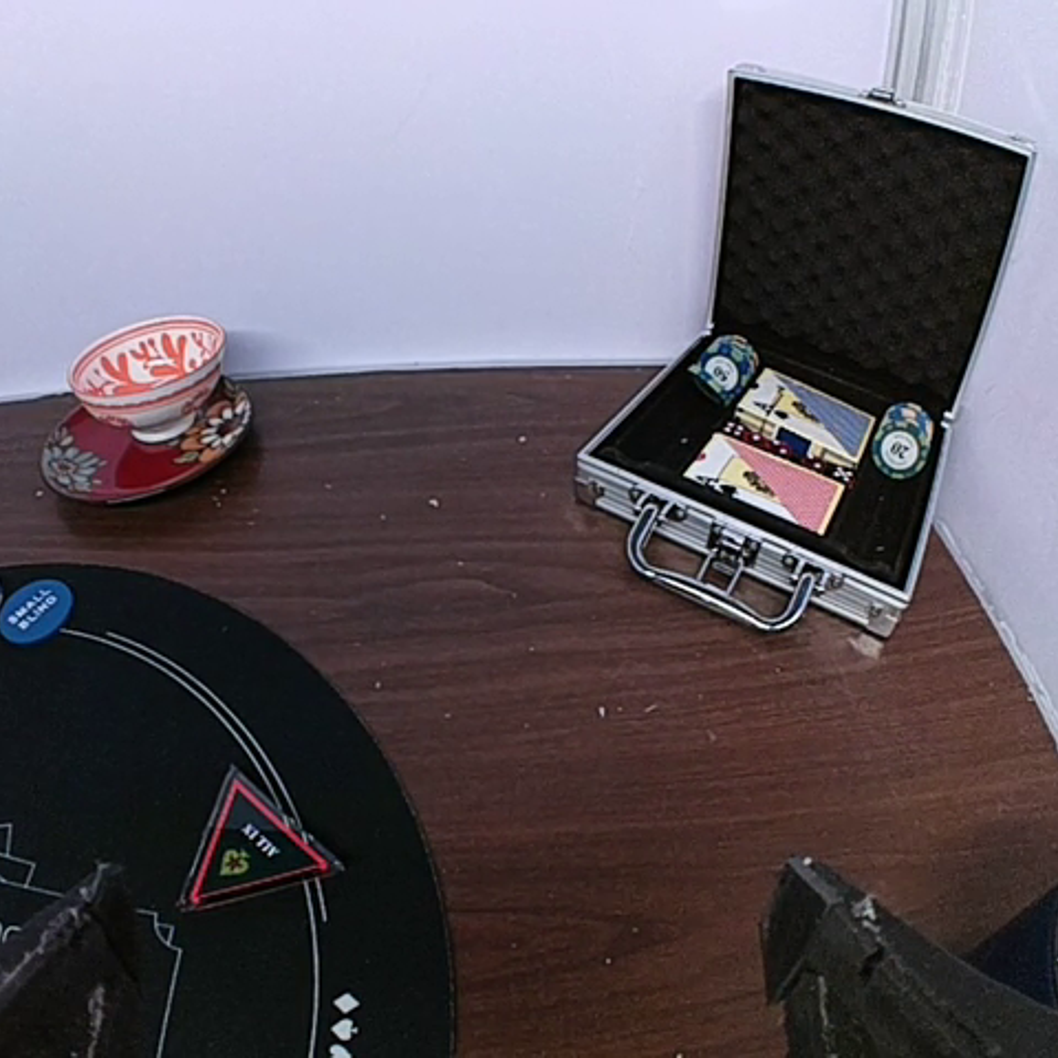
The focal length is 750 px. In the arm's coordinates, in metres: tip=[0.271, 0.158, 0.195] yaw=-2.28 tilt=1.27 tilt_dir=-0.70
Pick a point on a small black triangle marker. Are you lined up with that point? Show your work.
Small black triangle marker: at (252, 849)
Where the gripper would land if lowered straight down: below the picture
Gap right in the picture ≈ -0.092 m
Gap up in the picture ≈ 0.091 m
Picture right, in the arm's axes = (cos(yaw), sin(yaw)) = (cos(-2.28), sin(-2.28)) = (-0.651, -0.759)
Picture up, in the arm's axes = (-sin(yaw), cos(yaw)) = (0.759, -0.651)
Move = gap right * picture right + gap up * picture up = -0.092 * (-0.651, -0.759) + 0.091 * (0.759, -0.651) = (0.129, 0.011) m
New position = tip + move = (0.271, 0.158) + (0.129, 0.011) = (0.400, 0.169) m
Distance to move = sqrt(0.129^2 + 0.011^2) = 0.129 m
Lined up (within 0.02 m)? 0.129 >= 0.02, so no
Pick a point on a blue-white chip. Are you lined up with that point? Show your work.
Blue-white chip: at (36, 611)
Where the gripper would land if lowered straight down: below the picture
Gap right in the picture ≈ -0.247 m
Gap up in the picture ≈ 0.223 m
Picture right, in the arm's axes = (cos(yaw), sin(yaw)) = (cos(-2.28), sin(-2.28)) = (-0.651, -0.759)
Picture up, in the arm's axes = (-sin(yaw), cos(yaw)) = (0.759, -0.651)
Move = gap right * picture right + gap up * picture up = -0.247 * (-0.651, -0.759) + 0.223 * (0.759, -0.651) = (0.330, 0.042) m
New position = tip + move = (0.271, 0.158) + (0.330, 0.042) = (0.601, 0.200) m
Distance to move = sqrt(0.330^2 + 0.042^2) = 0.333 m
Lined up (within 0.02 m)? 0.333 >= 0.02, so no
